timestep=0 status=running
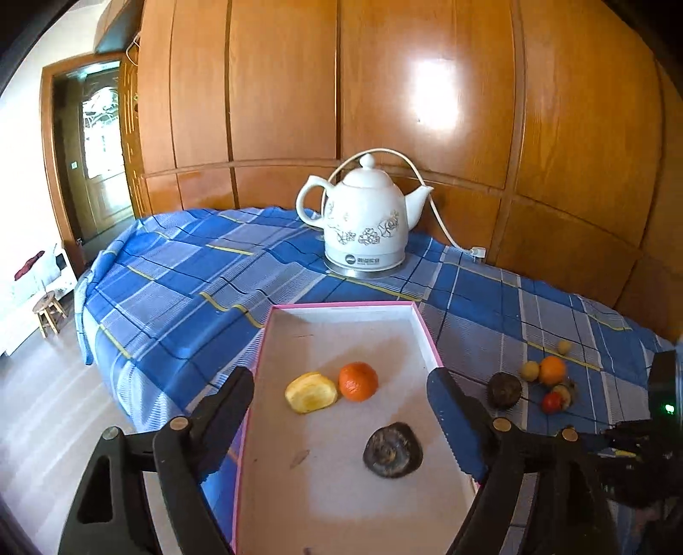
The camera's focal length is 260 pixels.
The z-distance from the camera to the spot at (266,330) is 298 millimetres.
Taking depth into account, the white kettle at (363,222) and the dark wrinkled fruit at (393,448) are 314 millimetres apart.
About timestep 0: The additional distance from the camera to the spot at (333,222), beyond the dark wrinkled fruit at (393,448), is 237 millimetres.
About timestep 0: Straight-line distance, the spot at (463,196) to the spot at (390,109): 238 millimetres.
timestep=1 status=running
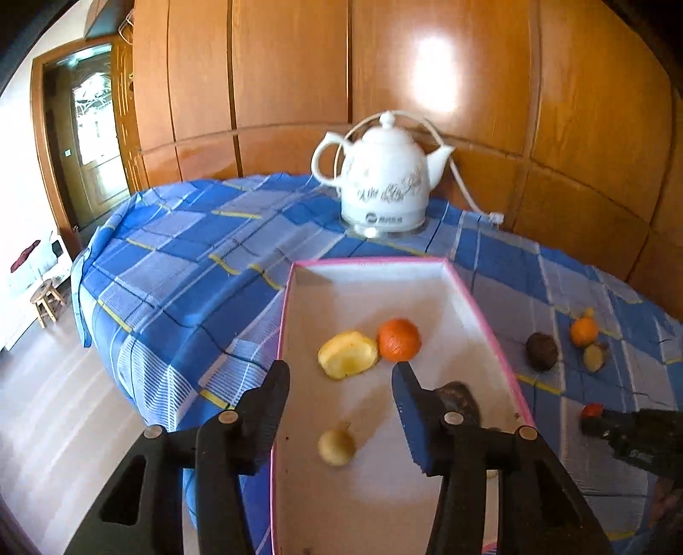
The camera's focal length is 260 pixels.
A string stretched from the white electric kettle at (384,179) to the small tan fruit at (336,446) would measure 338 millimetres.
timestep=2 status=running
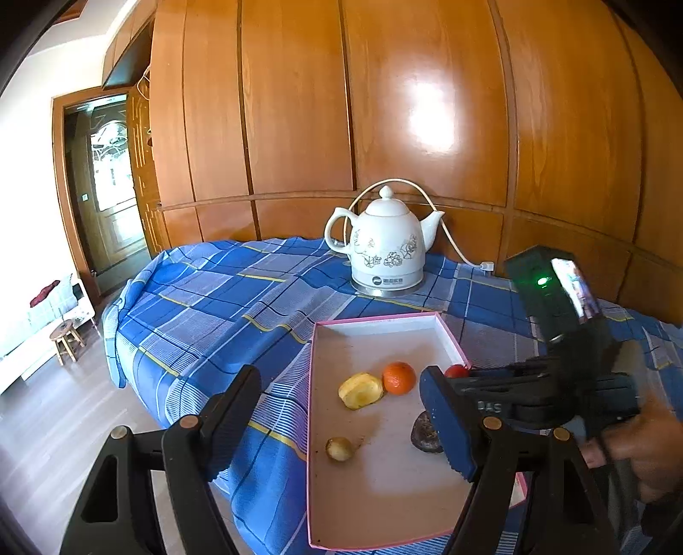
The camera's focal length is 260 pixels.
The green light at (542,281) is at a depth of 111 millimetres.
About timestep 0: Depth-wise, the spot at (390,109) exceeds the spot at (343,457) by 237 millimetres.
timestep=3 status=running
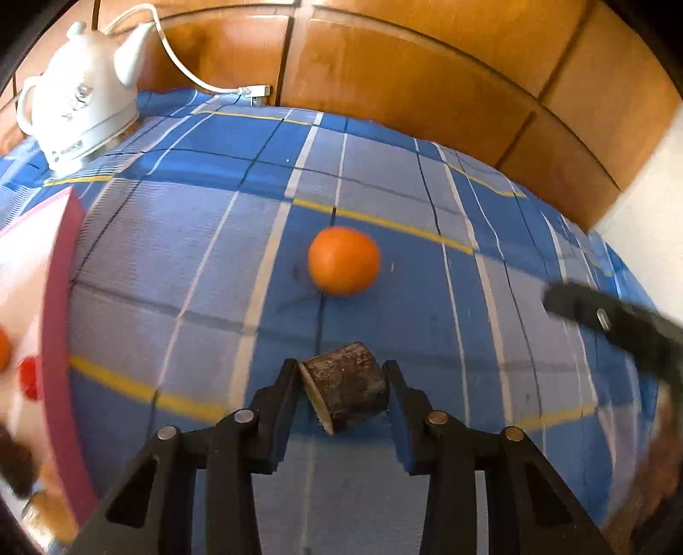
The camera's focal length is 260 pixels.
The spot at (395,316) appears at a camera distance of 162 millimetres.
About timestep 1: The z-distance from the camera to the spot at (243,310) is 272 millimetres.
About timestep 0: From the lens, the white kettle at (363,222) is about 389 millimetres away.
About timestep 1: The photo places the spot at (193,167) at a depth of 792 millimetres.
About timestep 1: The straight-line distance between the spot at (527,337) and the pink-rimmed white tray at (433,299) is 128 millimetres.
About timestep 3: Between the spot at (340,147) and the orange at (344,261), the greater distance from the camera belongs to the spot at (340,147).
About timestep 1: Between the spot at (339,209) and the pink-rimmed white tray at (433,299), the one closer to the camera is the pink-rimmed white tray at (433,299).
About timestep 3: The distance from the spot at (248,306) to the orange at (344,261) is 58 millimetres.
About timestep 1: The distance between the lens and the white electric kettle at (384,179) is 348 millimetres.
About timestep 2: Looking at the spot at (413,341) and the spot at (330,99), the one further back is the spot at (330,99).
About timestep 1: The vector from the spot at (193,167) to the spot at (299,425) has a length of 999 millimetres.
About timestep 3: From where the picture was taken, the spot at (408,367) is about 146 millimetres away.
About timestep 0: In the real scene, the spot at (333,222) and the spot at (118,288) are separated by 488 millimetres, point to point.
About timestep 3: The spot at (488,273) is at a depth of 209 millimetres.
